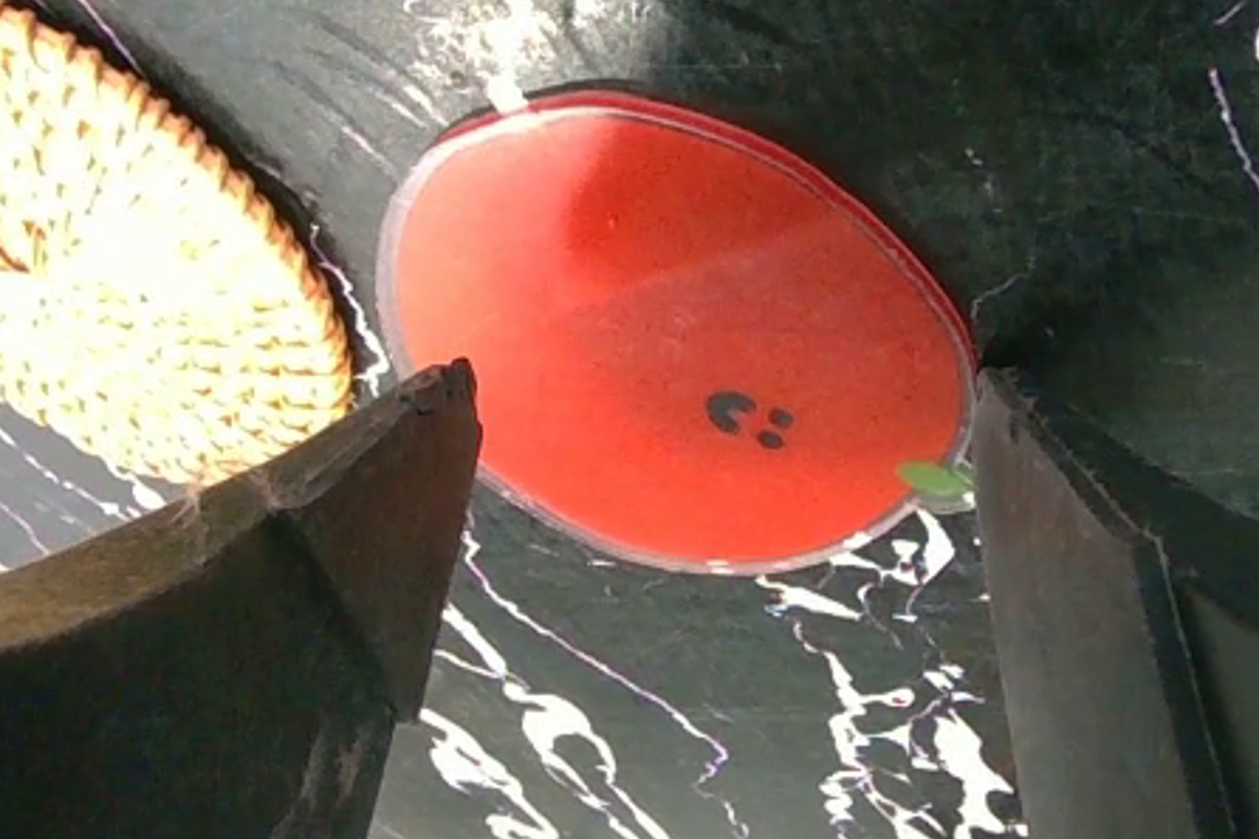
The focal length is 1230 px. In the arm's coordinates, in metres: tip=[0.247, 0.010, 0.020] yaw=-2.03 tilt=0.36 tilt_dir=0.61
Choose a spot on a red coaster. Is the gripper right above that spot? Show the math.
Red coaster: at (704, 326)
Going straight down, the gripper lands at: (740, 337)
Error right in the picture ~ -0.004 m
Error up in the picture ~ 0.000 m
Picture right, in the arm's axes = (cos(yaw), sin(yaw)) = (cos(-2.03), sin(-2.03)) = (-0.443, -0.896)
Picture up, in the arm's axes = (-sin(yaw), cos(yaw)) = (0.896, -0.443)
Move = error right * picture right + error up * picture up = -0.004 * (-0.443, -0.896) + 0.000 * (0.896, -0.443) = (0.002, 0.004) m
Target = tip + move = (0.247, 0.010) + (0.002, 0.004) = (0.249, 0.014) m
Length of the move = sqrt(0.002**2 + 0.004**2) = 0.004 m
Lined up (within 0.02 m)? 0.004 < 0.02, so yes
